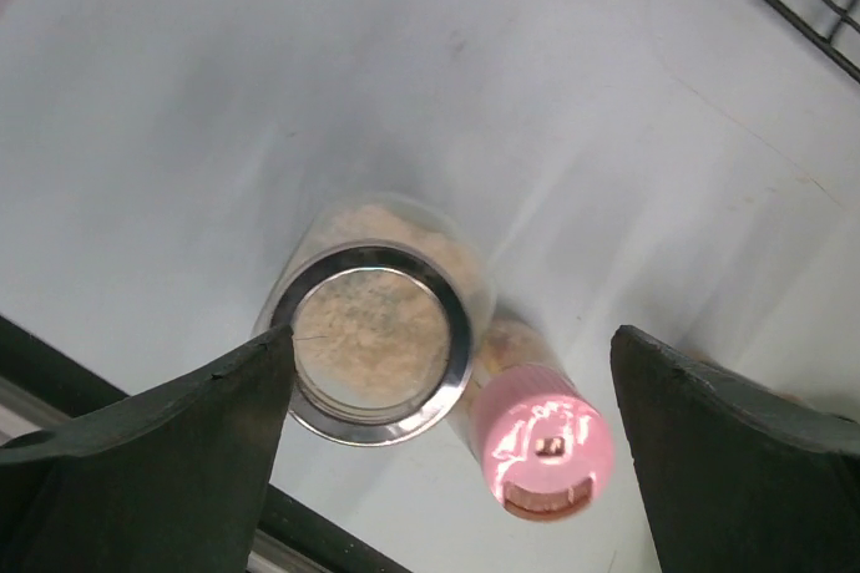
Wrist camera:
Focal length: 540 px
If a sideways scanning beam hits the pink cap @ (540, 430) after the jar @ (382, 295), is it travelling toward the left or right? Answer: right
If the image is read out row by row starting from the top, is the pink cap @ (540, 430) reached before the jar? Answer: no
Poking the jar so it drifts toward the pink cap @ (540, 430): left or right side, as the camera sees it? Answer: left
